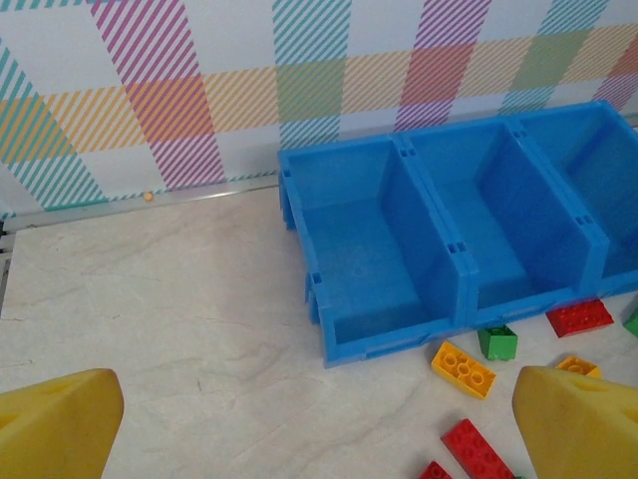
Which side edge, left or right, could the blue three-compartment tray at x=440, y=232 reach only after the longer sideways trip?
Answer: Left
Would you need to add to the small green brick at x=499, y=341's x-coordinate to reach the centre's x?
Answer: No
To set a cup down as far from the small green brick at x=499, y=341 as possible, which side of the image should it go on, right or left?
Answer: Left
